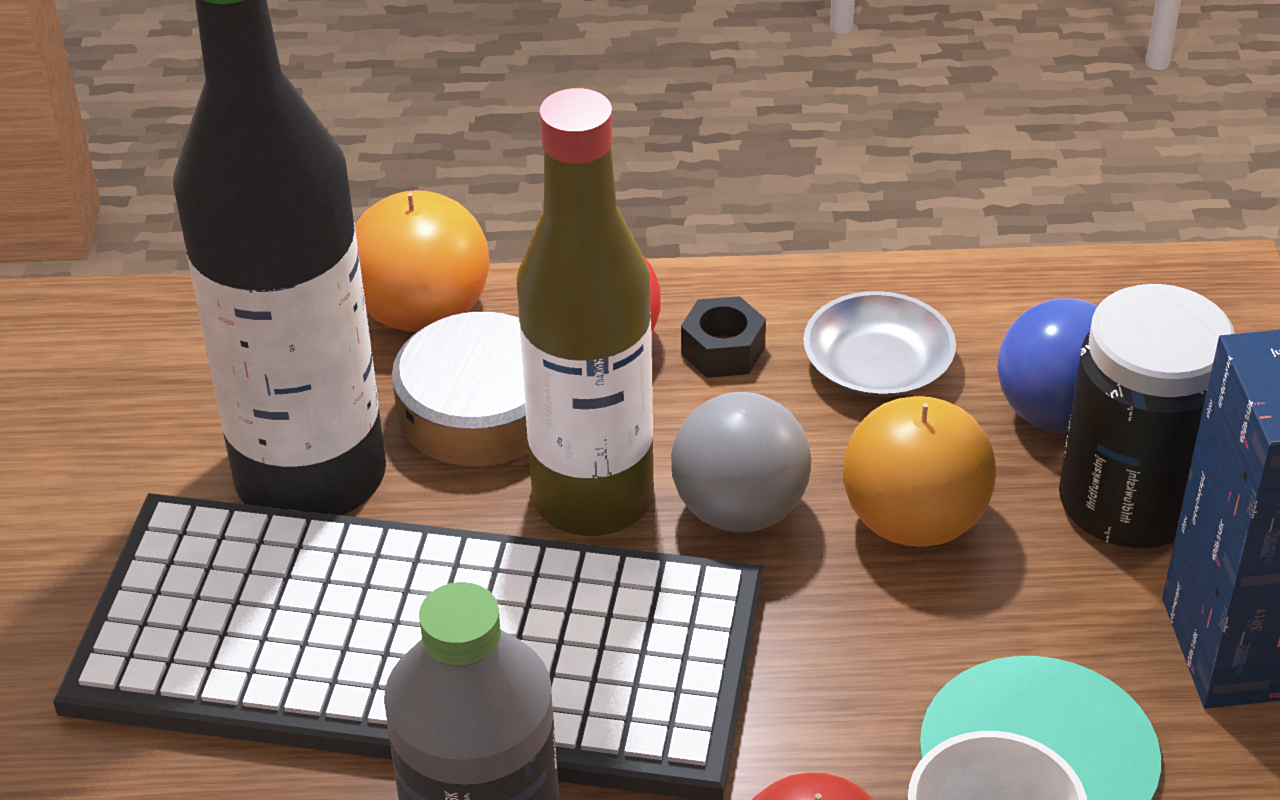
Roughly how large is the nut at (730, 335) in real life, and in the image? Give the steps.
Physical span ≈ 4.3 cm
Opposite edges: (681, 340), (765, 333)
Span in pixels = √((765 - 681)² + (340 - 333)²) = 84 px
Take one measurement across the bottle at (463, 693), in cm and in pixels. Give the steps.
Physical span ≈ 6.4 cm
Opposite edges: (384, 699), (550, 687)
Span in pixels = √((550 - 384)² + (699 - 687)²) = 166 px
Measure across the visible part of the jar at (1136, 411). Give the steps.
Physical span ≈ 12.6 cm
Opposite edges: (1100, 539), (1173, 286)
Span in pixels = √((1173 - 1100)² + (539 - 286)²) = 263 px
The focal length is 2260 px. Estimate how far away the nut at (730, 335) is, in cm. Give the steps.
Distance from the camera = focal length × physical span / span in pixels = 2260 × 4.3 / 84 = 115.7 cm
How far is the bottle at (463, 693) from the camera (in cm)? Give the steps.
Distance from the camera = focal length × physical span / span in pixels = 2260 × 6.4 / 166 = 87.1 cm
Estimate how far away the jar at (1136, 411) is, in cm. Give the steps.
Distance from the camera = focal length × physical span / span in pixels = 2260 × 12.6 / 263 = 108.3 cm
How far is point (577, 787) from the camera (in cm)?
97.9
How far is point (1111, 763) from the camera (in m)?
0.979
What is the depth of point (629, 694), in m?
0.994
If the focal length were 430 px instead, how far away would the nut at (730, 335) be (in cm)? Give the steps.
Distance from the camera = focal length × physical span / span in pixels = 430 × 4.3 / 84 = 22.0 cm
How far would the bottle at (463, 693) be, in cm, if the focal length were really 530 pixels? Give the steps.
Distance from the camera = focal length × physical span / span in pixels = 530 × 6.4 / 166 = 20.4 cm
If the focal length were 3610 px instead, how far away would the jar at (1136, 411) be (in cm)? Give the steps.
Distance from the camera = focal length × physical span / span in pixels = 3610 × 12.6 / 263 = 173.0 cm
